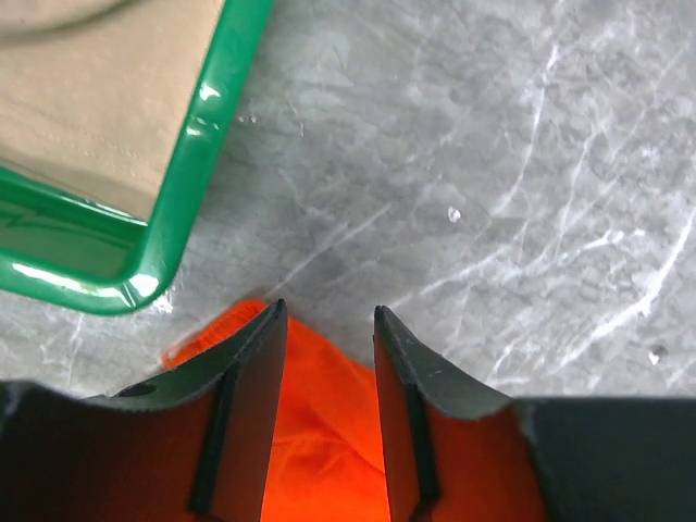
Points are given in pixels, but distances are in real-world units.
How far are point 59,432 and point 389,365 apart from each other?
69 millimetres

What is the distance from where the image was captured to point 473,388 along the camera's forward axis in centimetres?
7.8

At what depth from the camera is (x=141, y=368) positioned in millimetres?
190

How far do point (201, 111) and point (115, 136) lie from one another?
63 mm

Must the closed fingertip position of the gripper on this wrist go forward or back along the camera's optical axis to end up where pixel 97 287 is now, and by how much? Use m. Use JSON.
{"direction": "back", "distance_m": 0.031}

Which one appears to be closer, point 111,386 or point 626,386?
point 111,386

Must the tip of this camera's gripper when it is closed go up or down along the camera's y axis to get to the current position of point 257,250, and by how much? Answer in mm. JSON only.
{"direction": "up", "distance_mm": 24}

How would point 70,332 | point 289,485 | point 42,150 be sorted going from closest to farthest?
point 42,150, point 70,332, point 289,485

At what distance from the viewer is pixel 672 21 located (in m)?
0.213

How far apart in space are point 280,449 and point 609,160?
223 mm

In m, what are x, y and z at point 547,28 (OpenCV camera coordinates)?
(0.095, -0.111, 0.198)

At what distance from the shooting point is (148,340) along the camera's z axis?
0.188 m

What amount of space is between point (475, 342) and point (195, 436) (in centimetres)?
19.3

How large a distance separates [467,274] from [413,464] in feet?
0.546

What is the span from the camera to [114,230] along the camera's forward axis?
0.529ft

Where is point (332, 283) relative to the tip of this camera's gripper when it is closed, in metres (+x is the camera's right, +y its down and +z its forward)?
(-0.001, -0.008, 0.053)

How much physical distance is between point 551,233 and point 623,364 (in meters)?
0.109

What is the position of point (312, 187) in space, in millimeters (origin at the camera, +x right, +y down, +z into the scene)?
(-15, -34, 189)

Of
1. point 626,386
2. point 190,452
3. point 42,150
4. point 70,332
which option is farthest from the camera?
point 626,386

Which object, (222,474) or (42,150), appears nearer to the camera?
(222,474)

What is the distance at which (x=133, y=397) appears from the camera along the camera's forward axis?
0.069 metres

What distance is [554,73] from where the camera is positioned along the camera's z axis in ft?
0.670

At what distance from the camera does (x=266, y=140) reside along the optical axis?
179 millimetres

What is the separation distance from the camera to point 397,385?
8.4 cm

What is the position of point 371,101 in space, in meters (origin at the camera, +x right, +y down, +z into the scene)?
(0.011, -0.071, 0.186)

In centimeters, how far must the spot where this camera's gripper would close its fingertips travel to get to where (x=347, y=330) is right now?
6.3

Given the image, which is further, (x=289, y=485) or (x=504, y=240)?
(x=504, y=240)
